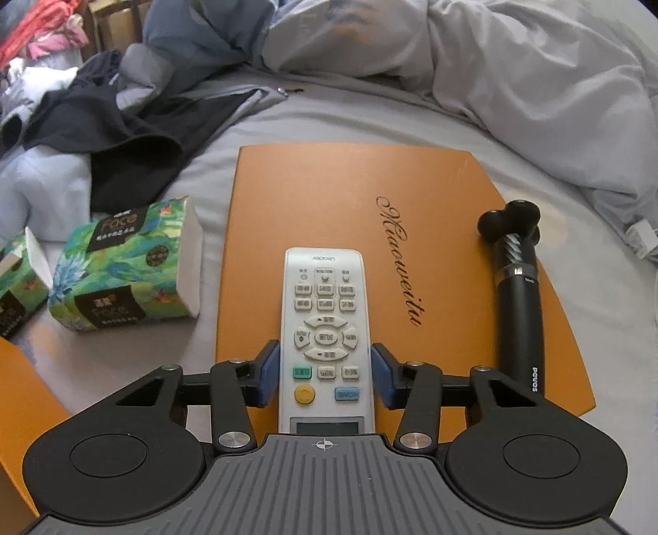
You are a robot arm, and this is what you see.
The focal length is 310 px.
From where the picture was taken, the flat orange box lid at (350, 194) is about 22.0 centimeters away.
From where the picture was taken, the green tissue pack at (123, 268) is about 17.5 centimeters away.
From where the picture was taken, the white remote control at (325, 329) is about 12.5 centimeters away.
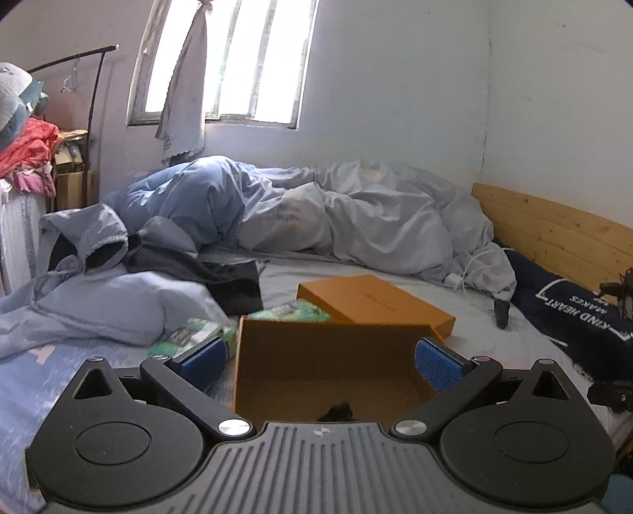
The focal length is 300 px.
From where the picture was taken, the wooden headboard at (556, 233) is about 87.1 centimeters away.
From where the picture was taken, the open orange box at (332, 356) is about 38.4 centimeters away.
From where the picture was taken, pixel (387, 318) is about 54.6 centimeters away.
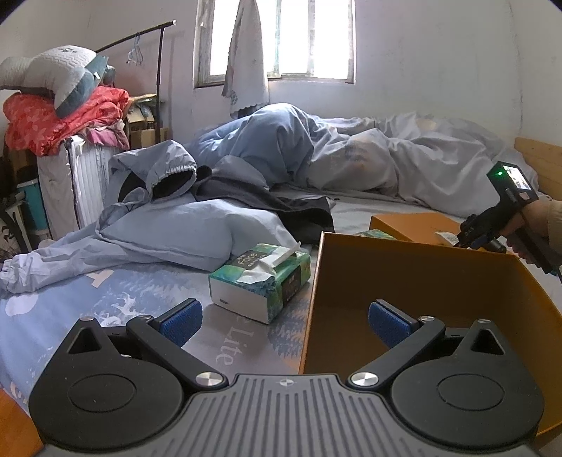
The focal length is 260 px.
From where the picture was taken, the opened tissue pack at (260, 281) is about 29.1 centimeters away.
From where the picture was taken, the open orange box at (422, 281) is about 27.9 centimeters away.
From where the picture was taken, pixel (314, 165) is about 78.9 centimeters away.
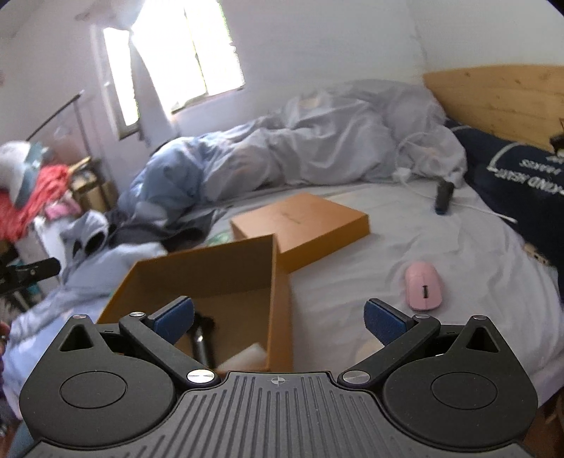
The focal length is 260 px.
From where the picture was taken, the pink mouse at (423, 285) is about 32.2 centimeters away.
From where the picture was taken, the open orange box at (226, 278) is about 43.6 centimeters away.
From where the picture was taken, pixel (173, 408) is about 4.6 centimeters away.
